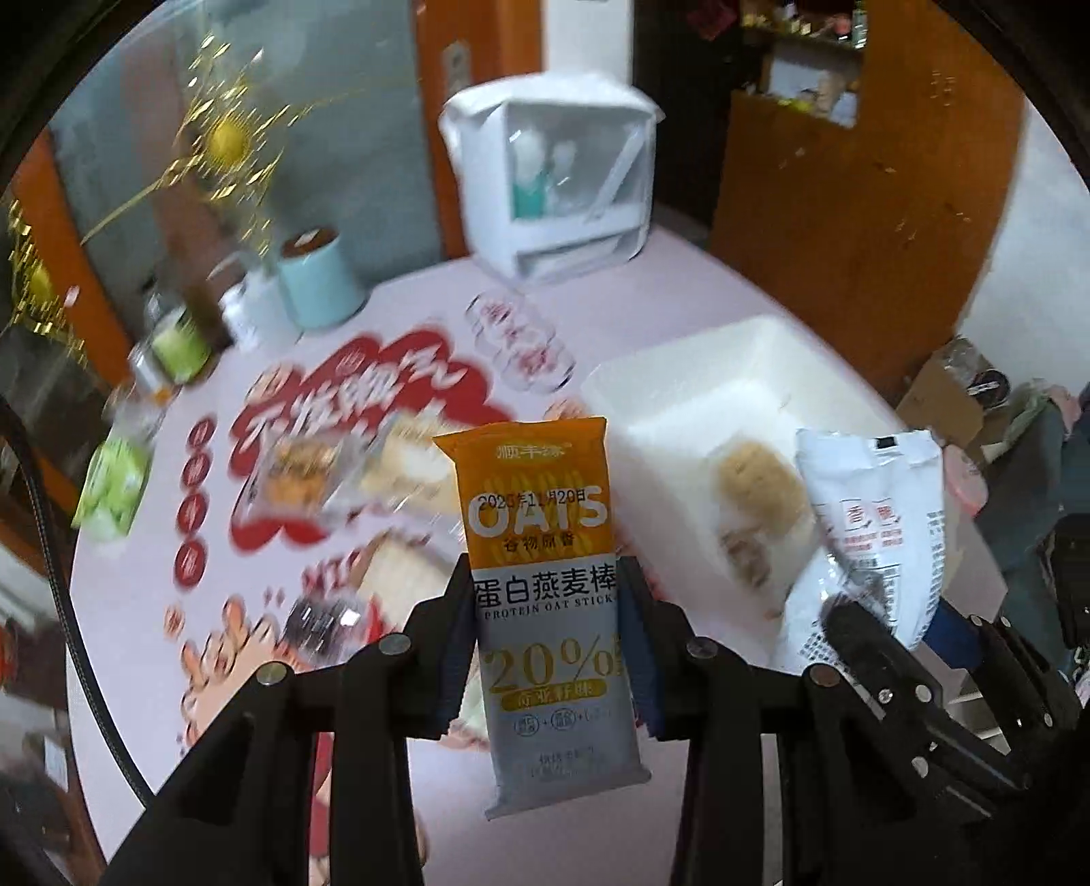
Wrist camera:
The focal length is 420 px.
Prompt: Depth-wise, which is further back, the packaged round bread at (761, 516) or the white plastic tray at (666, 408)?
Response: white plastic tray

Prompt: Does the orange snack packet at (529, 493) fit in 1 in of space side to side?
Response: No.

